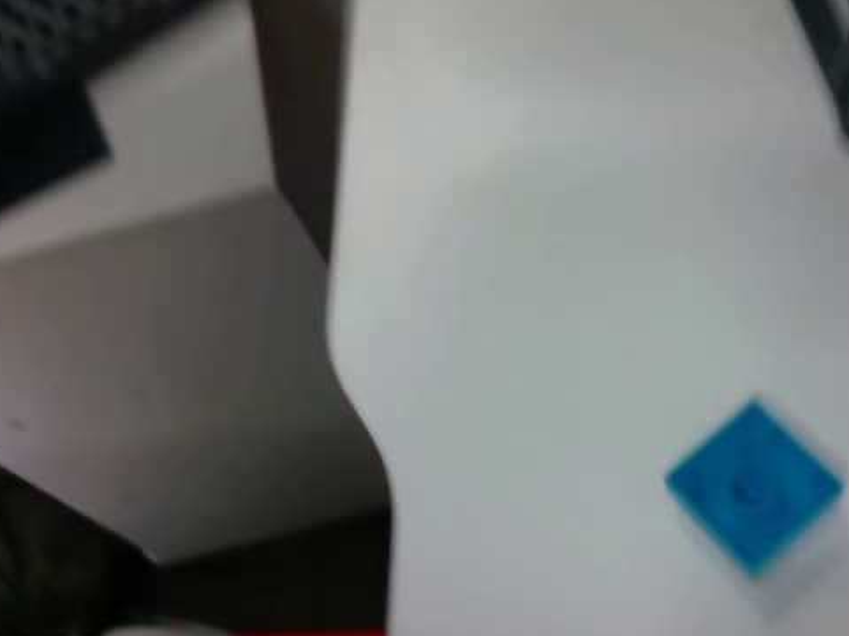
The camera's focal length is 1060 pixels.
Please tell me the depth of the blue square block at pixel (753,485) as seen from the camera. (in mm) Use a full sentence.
The distance from the camera to the blue square block at pixel (753,485) is 273 millimetres.

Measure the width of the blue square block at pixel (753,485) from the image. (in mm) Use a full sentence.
The span of the blue square block at pixel (753,485) from edge to edge is 33 millimetres.

